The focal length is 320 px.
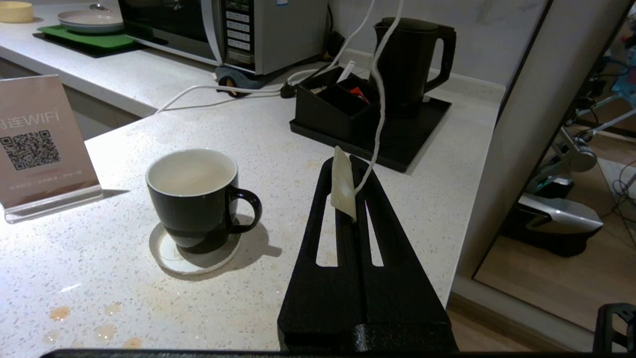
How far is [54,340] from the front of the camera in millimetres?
288

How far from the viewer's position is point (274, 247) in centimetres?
39.7

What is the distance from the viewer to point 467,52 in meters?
0.865

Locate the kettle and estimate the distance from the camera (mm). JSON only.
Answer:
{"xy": [410, 64], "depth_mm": 666}

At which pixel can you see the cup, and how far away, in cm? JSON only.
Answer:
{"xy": [193, 199], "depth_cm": 31.4}

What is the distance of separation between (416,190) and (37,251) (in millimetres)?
497

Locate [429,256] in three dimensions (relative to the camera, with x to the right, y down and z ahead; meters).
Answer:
(0.144, 0.091, 0.408)

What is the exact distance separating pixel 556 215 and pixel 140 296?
1.721 metres

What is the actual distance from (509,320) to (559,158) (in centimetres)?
90.5

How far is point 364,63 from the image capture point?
3.138 ft

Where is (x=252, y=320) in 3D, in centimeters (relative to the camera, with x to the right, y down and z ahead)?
(-6.1, 13.4, 32.0)

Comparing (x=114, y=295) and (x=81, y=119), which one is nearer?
(x=114, y=295)

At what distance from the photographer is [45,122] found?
1.227 feet

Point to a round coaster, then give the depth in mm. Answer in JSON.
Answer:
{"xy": [171, 253], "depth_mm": 374}

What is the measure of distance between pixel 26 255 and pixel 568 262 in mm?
1928

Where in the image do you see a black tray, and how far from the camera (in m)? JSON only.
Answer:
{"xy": [422, 119], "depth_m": 0.708}

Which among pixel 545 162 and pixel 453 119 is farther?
pixel 545 162

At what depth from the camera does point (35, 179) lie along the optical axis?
0.397 meters

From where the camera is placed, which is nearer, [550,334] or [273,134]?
[273,134]

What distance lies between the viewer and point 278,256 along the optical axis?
38.6cm

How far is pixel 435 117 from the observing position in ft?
2.370

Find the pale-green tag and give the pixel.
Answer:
(343,191)

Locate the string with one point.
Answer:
[380,99]
